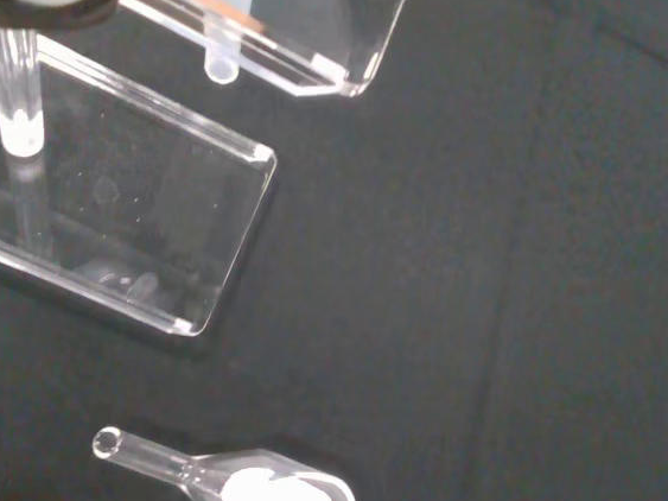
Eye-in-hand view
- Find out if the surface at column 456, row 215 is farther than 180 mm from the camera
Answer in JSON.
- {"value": true}
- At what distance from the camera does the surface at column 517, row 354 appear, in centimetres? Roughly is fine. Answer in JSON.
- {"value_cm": 36}
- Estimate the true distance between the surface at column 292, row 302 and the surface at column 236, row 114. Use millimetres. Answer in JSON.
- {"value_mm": 96}
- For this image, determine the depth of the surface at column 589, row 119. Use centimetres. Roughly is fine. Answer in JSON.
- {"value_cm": 43}
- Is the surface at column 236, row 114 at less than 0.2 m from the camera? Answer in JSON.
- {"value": false}
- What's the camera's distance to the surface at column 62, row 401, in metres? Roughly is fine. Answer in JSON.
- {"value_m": 0.28}
